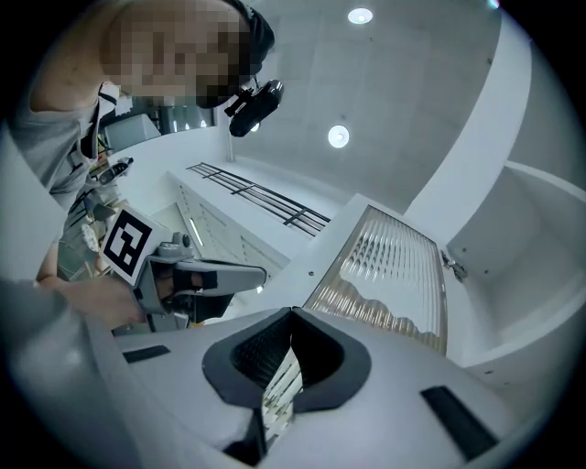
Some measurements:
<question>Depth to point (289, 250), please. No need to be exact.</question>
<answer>169 cm, roughly.</answer>
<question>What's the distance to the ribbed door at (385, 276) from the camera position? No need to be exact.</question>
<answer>Around 18 cm.</answer>
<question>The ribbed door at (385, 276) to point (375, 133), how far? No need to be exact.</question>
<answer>Somewhere around 383 cm.</answer>
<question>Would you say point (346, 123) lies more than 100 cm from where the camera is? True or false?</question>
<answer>True.</answer>
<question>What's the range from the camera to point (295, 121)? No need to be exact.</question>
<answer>Estimated at 297 cm.</answer>
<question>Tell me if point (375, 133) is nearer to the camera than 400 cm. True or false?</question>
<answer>True.</answer>
